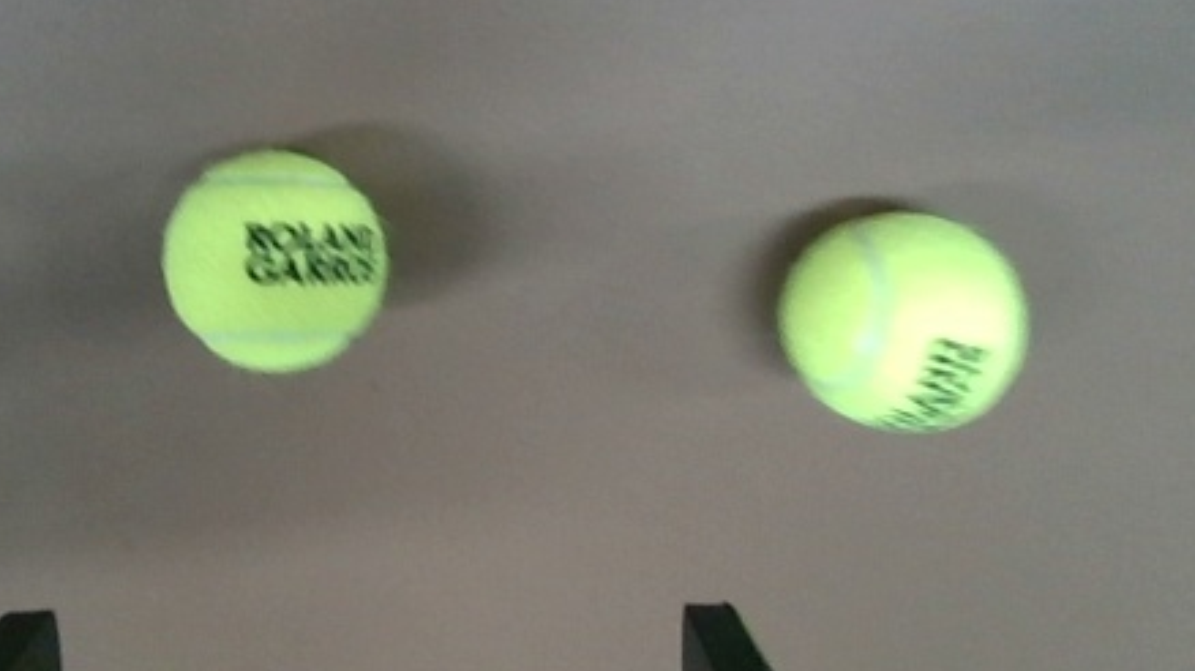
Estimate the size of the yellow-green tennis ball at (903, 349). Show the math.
True size ≈ 6.5 cm
Endpoints: (903, 214), (903, 429)
Size in the image = 429 − 214 = 215 px
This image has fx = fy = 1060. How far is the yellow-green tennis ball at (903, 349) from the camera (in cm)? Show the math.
Distance from the camera = focal length × true size / size in the image = 1060 × 6.5 / 215 = 32.0 cm
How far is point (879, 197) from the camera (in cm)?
34.8
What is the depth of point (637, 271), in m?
0.363
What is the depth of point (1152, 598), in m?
0.407
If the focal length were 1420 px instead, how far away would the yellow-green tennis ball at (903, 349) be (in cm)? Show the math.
Distance from the camera = focal length × true size / size in the image = 1420 × 6.5 / 215 = 42.9 cm
